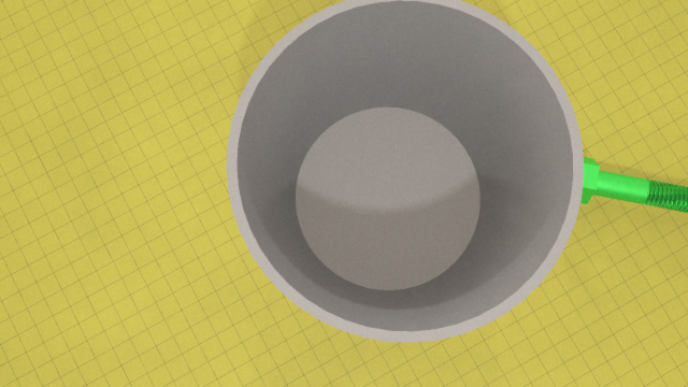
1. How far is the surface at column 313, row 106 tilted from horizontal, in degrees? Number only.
81
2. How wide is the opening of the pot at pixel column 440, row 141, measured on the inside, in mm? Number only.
150
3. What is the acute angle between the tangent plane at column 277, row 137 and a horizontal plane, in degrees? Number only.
82
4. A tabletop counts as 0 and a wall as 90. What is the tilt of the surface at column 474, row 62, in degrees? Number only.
82
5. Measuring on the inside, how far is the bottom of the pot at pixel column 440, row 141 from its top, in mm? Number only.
119
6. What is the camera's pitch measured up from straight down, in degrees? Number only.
8
